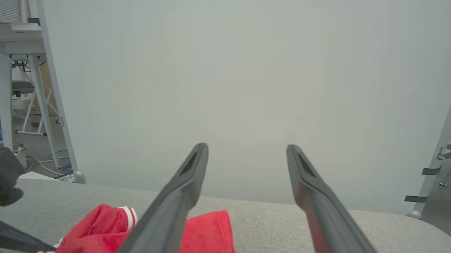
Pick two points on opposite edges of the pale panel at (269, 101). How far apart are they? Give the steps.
Physical size ≈ 117.3 cm
Opposite edges: (62, 101), (450, 101)
Size in pixels = 450 - 62 = 388 px
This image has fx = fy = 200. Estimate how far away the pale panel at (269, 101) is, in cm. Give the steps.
Distance from the camera = focal length * physical size / size in pixels = 200 * 117.3 / 388 = 60.5 cm
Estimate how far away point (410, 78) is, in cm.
48.3
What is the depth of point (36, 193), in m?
0.412
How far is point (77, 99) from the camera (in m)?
0.659
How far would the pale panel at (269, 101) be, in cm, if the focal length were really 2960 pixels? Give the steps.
Distance from the camera = focal length * physical size / size in pixels = 2960 * 117.3 / 388 = 894.9 cm
